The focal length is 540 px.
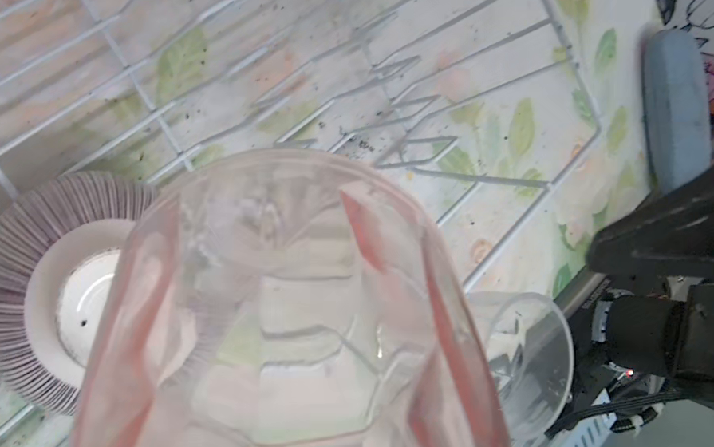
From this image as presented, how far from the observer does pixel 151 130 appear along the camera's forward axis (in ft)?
0.99

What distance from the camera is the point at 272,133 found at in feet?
1.14

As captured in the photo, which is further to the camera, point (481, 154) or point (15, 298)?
point (481, 154)

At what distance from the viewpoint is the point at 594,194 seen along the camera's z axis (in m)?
0.54

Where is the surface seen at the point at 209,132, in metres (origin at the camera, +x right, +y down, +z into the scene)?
(-0.093, -0.053, 0.321)

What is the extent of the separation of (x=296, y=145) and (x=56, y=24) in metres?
0.16

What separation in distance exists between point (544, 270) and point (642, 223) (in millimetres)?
339

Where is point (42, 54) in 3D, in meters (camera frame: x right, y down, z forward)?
(-0.170, -0.085, 0.268)

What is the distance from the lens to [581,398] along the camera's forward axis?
0.52 meters

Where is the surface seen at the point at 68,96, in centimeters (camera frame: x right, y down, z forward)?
(-15.9, -6.5, 27.5)

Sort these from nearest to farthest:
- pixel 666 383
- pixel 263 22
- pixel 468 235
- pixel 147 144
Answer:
1. pixel 147 144
2. pixel 263 22
3. pixel 468 235
4. pixel 666 383

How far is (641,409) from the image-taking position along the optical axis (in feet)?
1.83

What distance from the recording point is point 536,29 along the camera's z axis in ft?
1.62

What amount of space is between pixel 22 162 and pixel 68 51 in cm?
6.2

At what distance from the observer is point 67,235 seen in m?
0.21

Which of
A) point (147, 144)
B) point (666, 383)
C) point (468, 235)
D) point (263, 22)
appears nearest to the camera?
point (147, 144)

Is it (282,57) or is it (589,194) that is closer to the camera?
(282,57)

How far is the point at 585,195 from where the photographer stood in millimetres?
534

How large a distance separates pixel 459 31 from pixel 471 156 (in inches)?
3.71

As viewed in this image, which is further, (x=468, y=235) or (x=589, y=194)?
(x=589, y=194)

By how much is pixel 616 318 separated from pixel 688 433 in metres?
0.21

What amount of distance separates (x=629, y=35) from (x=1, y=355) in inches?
23.71

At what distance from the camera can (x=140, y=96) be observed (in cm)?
29.6
